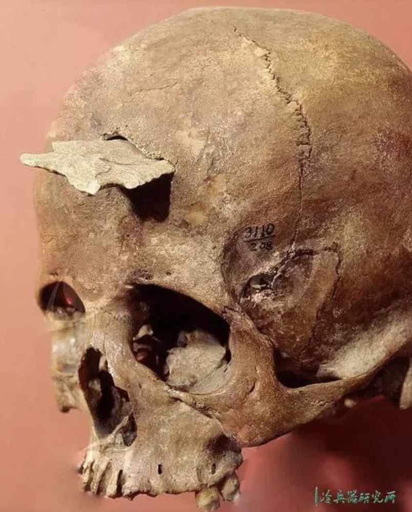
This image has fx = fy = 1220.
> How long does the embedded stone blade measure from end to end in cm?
5.4
